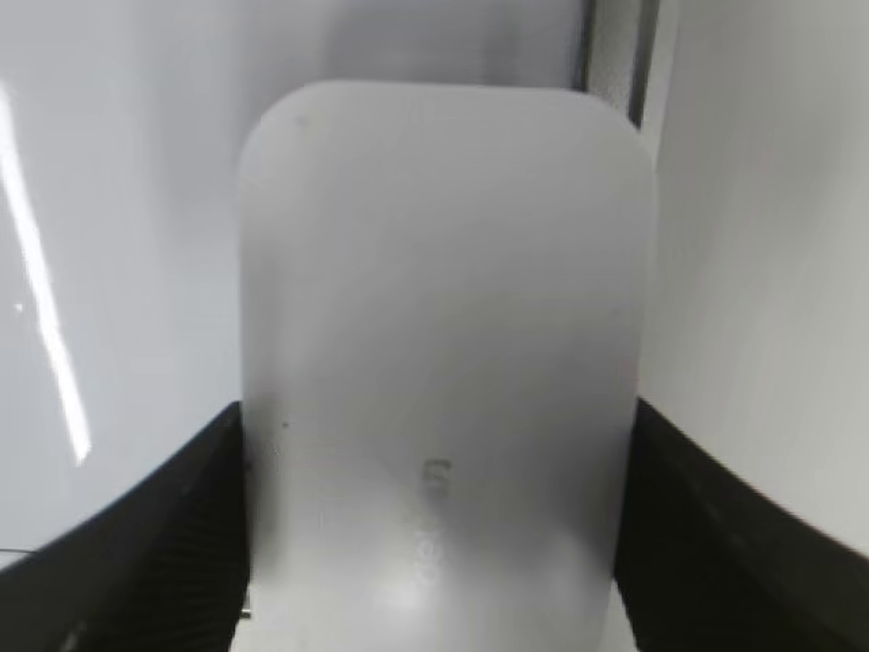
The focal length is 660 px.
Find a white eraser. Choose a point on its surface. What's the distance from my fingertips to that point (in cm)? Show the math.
Where the fingertips would meet: pixel (431, 441), depth ≈ 12.1 cm
White eraser: pixel (443, 353), depth ≈ 10.0 cm
Ahead = object depth - fingertip depth = 10.0 - 12.1 = -2.1 cm
Right of the fingertips ≈ 0.2 cm
Down from the fingertips ≈ -1.8 cm
Straight-line distance = √(ahead² + right² + down²) = √((-2.1)² + 0.2² + (-1.8)²) = 2.8 cm
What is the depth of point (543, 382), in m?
0.101
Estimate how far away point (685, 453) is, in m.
0.096
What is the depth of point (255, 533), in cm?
10.7
